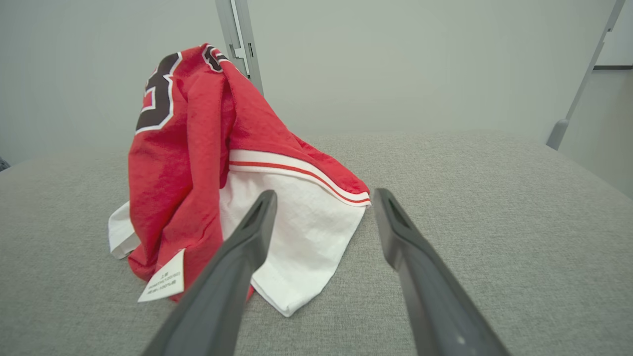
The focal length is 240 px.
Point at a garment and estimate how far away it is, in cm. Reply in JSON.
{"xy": [216, 151], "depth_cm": 18.1}
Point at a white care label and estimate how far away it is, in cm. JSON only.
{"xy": [165, 285], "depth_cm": 15.1}
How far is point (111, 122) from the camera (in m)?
0.80
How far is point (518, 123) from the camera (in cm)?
76.4
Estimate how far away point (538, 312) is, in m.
0.17
